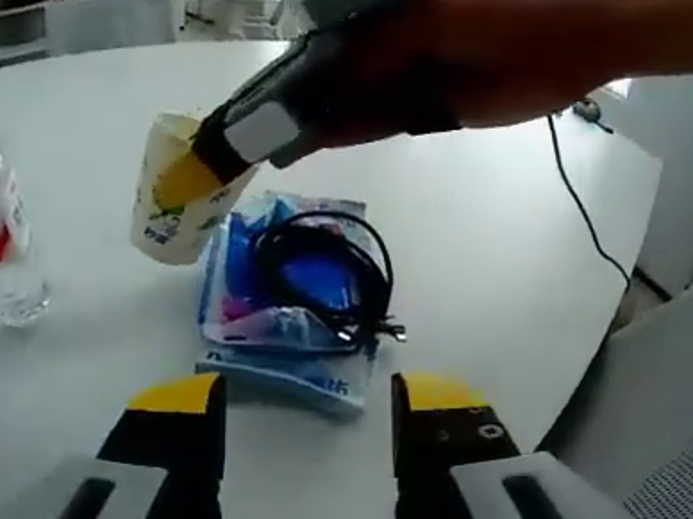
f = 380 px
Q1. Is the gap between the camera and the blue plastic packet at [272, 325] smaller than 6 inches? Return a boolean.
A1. false

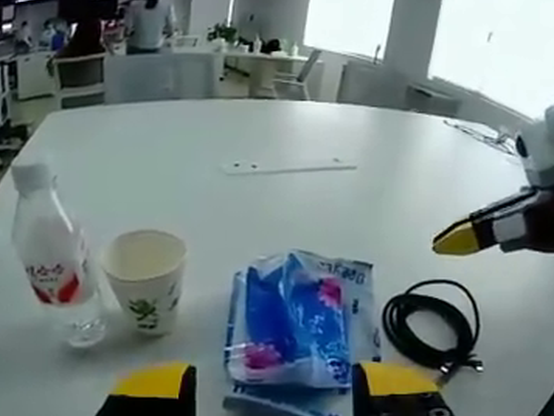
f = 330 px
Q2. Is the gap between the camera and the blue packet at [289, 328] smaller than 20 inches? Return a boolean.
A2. true

